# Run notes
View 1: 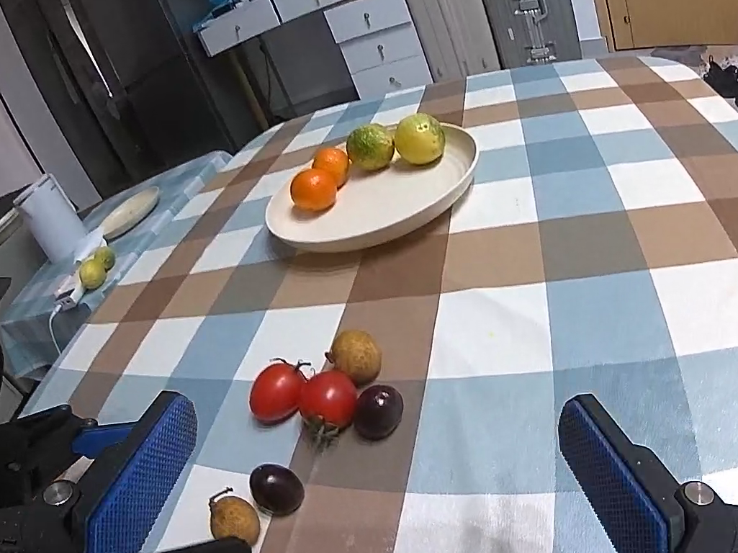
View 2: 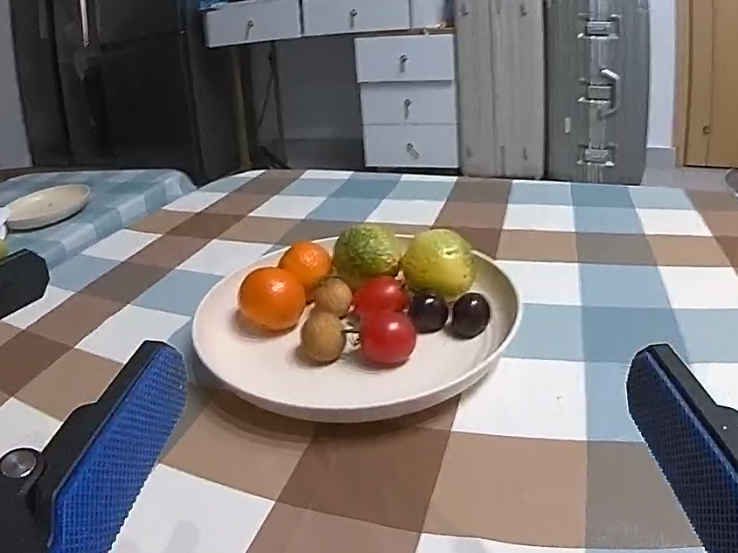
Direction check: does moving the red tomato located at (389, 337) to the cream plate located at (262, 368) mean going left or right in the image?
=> Left.
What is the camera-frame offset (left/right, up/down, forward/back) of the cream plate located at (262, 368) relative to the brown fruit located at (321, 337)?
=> 35 millimetres left, 21 millimetres down, 3 millimetres forward.
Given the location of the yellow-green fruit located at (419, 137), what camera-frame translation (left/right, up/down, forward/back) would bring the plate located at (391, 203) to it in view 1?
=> 25 millimetres right, 61 millimetres up, 8 millimetres forward.
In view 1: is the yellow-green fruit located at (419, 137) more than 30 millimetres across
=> Yes.
